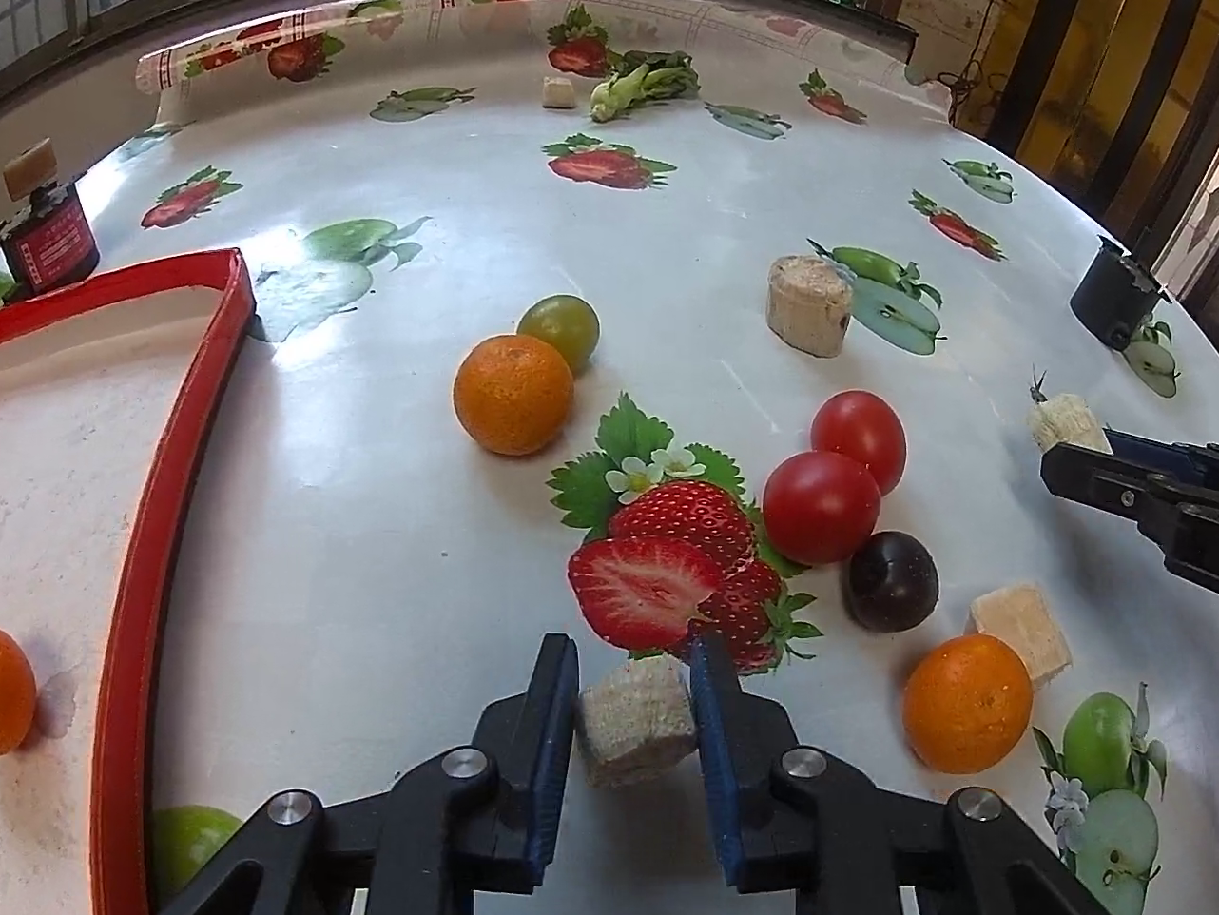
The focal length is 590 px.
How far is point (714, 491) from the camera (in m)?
0.174
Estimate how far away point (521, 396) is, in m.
0.153
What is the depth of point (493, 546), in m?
0.153
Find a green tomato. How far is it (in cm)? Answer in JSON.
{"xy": [563, 321], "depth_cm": 17.8}
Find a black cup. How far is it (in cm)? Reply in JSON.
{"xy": [1117, 303], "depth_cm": 28.2}
